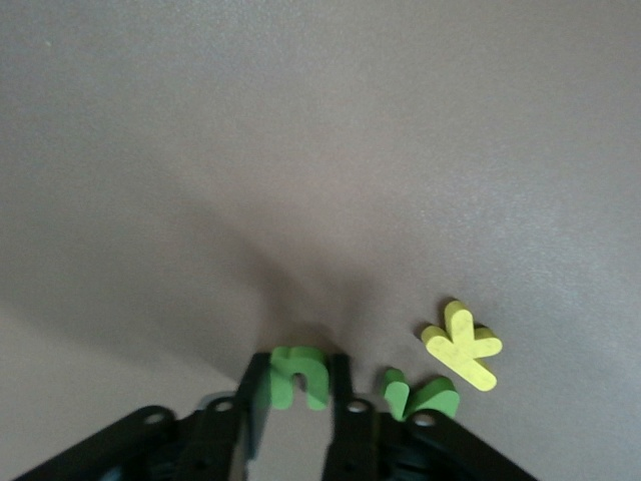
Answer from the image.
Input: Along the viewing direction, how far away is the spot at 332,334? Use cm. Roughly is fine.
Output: 15 centimetres.
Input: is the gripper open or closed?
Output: partly open, around a green piece
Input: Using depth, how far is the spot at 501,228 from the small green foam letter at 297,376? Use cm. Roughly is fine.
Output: 10 centimetres.
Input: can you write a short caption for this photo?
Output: a robot gripper reaches for colorful foam pieces on a plain grey surface.
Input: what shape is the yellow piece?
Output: it's a y-like shape with rounded arms branching out from a longer stem.
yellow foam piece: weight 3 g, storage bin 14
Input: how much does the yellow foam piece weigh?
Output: 3 g
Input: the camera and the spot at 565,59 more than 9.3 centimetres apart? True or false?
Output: True.
